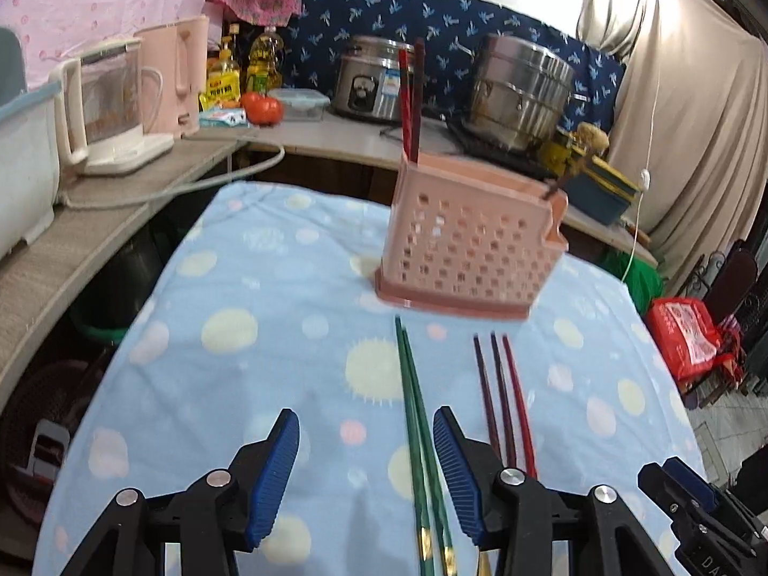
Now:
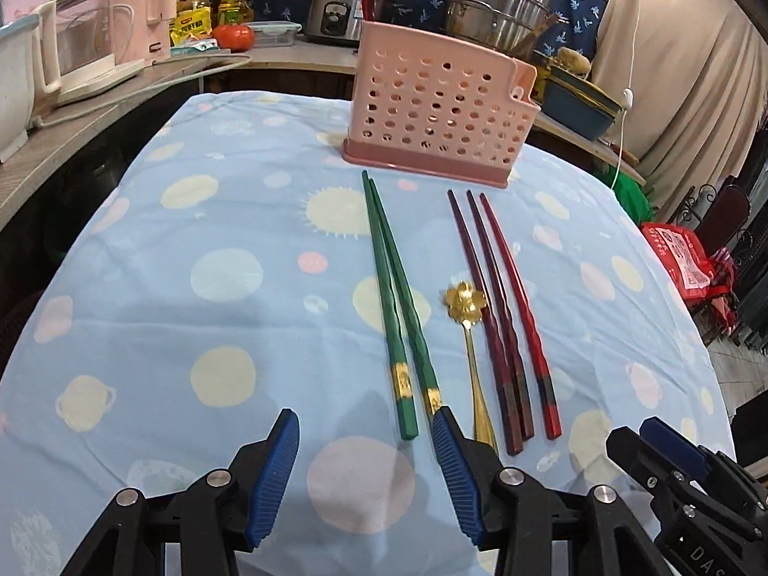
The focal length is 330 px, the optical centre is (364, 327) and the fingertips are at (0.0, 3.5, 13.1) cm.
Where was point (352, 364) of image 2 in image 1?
[386, 530]
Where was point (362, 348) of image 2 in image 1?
[394, 515]
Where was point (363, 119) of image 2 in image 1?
[399, 262]
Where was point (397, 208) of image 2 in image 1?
[428, 364]
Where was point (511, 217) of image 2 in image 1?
[529, 359]
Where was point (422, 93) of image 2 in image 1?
[458, 241]
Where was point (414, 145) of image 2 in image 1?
[446, 289]
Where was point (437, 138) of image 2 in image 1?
[468, 282]
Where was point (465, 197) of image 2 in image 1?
[489, 342]
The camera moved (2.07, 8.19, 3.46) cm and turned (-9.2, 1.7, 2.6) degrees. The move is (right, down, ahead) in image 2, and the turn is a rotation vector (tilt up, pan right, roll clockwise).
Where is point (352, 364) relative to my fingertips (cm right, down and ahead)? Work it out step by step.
Match in image 1: (386, 530)
Lens distortion: too large to triangulate
Estimated depth: about 17.2 cm
Right of the camera = (x - centre x) * depth / focal length = (352 - 364) * 17.2 / 330 = -0.6 cm
Down from the camera = (y - centre y) * depth / focal length = (364 - 327) * 17.2 / 330 = 1.9 cm
Offset = (right, down, depth) - fingertips = (-0.6, 1.9, 17.2) - (0.0, 3.5, 13.1) = (-0.6, -1.6, 4.1) cm
Between the fingers? no
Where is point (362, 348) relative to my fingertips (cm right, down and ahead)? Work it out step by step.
Match in image 1: (394, 515)
Lens distortion: too large to triangulate
Estimated depth: about 17.8 cm
Right of the camera = (x - centre x) * depth / focal length = (362 - 364) * 17.8 / 330 = -0.1 cm
Down from the camera = (y - centre y) * depth / focal length = (348 - 327) * 17.8 / 330 = 1.1 cm
Offset = (right, down, depth) - fingertips = (-0.1, 1.1, 17.8) - (0.0, 3.5, 13.1) = (-0.1, -2.4, 4.7) cm
Between the fingers? no
